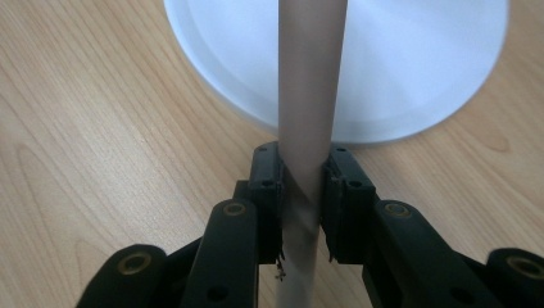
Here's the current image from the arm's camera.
- Can you tell how far the brown cardboard tube at <312, 96> is from the camera in m? Leave out the unit.
= 0.074
- Going by depth from the camera, is point <162, 54> the nearer one relative to point <408, 229>?
= No
- How far away does point <243, 195> sit from the point where this was shot in m? Leave out the unit.
= 0.083
- Find the real distance, not the image one, between the brown cardboard tube at <312, 96> and point <339, 226>. [m] Leave out the unit.
= 0.036
- What's the 3D distance point <408, 229> to point <243, 195> in m? Leave out the unit.
= 0.045
- Would you say point <339, 226> sits under 0.06 metres away from the camera?
= No
- Estimate the distance from the camera to point <540, 203>. [m] Leave out the unit.
= 0.162
- What's the spatial distance between point <162, 54> and point <16, 125> in m? Leave out the unit.
= 0.085
